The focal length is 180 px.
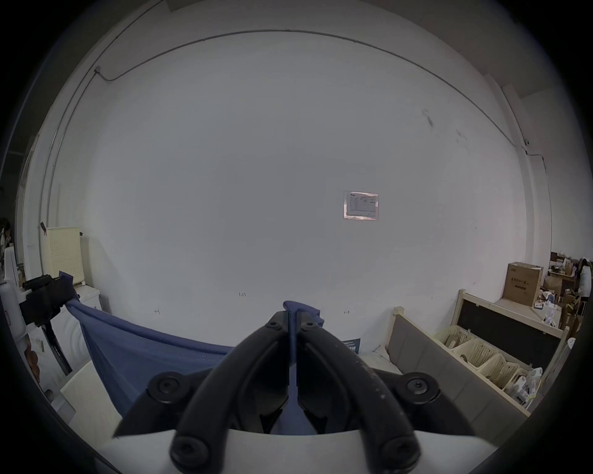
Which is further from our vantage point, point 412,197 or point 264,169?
point 412,197

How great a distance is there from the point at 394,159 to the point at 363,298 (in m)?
0.911

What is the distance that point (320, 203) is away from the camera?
36.47 inches

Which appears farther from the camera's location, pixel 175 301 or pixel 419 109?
pixel 419 109

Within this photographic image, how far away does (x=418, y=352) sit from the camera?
0.614 m

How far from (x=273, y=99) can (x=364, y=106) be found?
24.01 inches

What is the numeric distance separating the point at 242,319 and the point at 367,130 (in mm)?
1392

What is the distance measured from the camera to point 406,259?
992 millimetres

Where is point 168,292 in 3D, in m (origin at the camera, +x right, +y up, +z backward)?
(-0.798, -0.342, -0.869)

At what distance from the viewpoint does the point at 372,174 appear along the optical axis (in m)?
0.945

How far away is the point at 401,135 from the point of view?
3.130 ft

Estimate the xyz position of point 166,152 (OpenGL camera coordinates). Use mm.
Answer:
(-826, 539, -824)

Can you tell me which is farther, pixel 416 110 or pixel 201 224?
pixel 416 110

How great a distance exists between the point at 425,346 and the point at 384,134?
4.170 ft

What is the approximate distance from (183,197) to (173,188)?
0.103 m

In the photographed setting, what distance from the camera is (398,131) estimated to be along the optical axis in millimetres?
951

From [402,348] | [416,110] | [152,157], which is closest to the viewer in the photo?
[402,348]

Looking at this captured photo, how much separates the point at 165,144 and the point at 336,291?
142.0 cm

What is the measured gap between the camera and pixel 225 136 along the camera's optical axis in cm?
85.7

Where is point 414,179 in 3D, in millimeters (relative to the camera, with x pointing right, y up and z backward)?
(795, 392, -975)

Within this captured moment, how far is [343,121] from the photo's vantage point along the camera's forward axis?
913 millimetres

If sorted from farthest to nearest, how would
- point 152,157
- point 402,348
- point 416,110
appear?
point 416,110 > point 152,157 > point 402,348

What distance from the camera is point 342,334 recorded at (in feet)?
3.194
